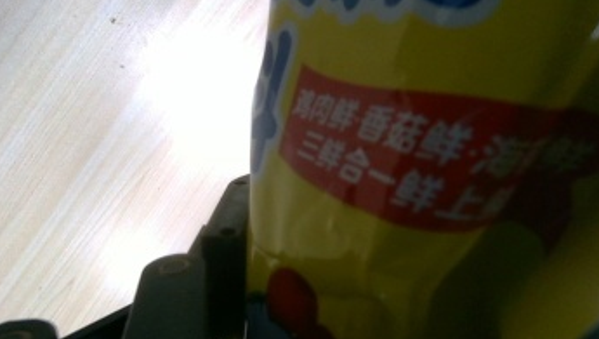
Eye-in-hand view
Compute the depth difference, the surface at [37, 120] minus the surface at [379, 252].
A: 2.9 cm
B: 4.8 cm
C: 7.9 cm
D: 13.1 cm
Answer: D
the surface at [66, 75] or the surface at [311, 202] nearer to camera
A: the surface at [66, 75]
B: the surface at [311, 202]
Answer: B
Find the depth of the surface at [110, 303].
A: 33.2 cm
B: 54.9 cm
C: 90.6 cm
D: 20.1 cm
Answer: A
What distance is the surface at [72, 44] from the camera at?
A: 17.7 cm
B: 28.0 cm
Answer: A
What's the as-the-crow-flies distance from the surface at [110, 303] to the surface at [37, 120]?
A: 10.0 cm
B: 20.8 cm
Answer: B
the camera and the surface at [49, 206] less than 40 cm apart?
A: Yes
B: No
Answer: A
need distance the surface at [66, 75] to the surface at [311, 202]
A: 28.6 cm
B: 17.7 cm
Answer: B
